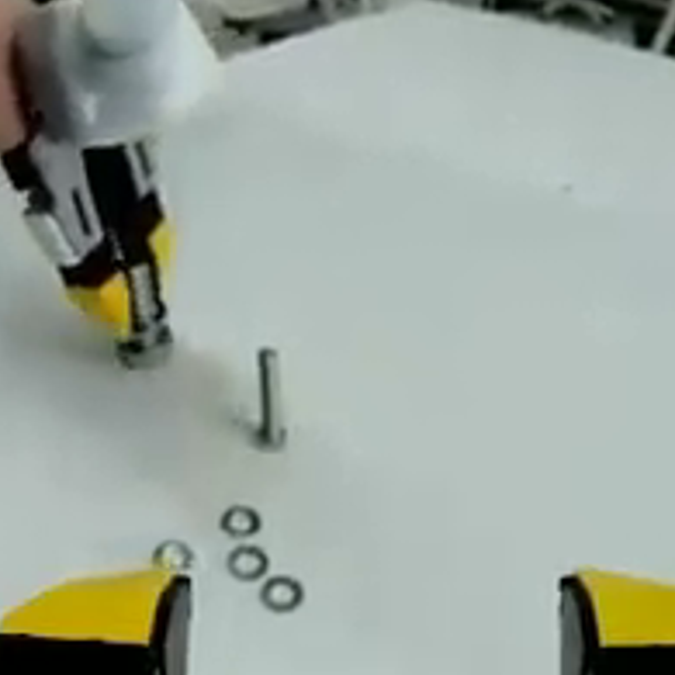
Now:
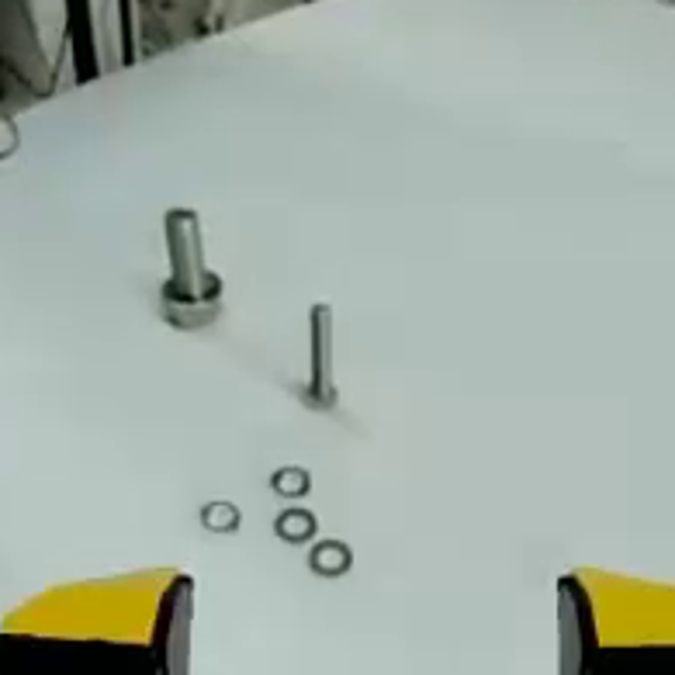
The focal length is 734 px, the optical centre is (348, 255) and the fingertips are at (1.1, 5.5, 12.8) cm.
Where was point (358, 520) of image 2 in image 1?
[311, 558]
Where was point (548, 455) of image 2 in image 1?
[501, 490]
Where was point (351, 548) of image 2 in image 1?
[302, 585]
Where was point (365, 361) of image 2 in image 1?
[318, 401]
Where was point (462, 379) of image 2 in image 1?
[412, 418]
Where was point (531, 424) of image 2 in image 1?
[483, 460]
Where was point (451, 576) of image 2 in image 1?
[406, 610]
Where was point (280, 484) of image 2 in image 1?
[230, 523]
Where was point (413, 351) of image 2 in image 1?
[364, 392]
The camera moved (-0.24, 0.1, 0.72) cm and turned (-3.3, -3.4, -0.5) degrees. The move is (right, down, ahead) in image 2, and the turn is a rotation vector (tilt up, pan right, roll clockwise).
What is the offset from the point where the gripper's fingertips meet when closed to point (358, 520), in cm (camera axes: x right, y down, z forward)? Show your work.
In image 1: (311, 558)
Lens distortion: too large to triangulate
Estimated depth ≈ 30.5 cm
Right of the camera ≈ 0.4 cm
Down from the camera ≈ 11.6 cm
From the fingertips = (right, down, depth) − fingertips = (0.4, 11.6, 30.5) − (1.1, 5.5, 12.8) = (-0.7, 6.1, 17.7) cm
If I closed now, would that point be between the fingertips? no
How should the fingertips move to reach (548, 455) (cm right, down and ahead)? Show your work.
In image 1: (501, 490)
Lens distortion: too large to triangulate
Estimated depth ≈ 33.4 cm
Right of the camera ≈ 9.6 cm
Down from the camera ≈ 9.6 cm
From the fingertips = (right, down, depth) − fingertips = (9.6, 9.6, 33.4) − (1.1, 5.5, 12.8) = (8.5, 4.1, 20.6) cm
If I closed now, would that point be between the fingertips? no
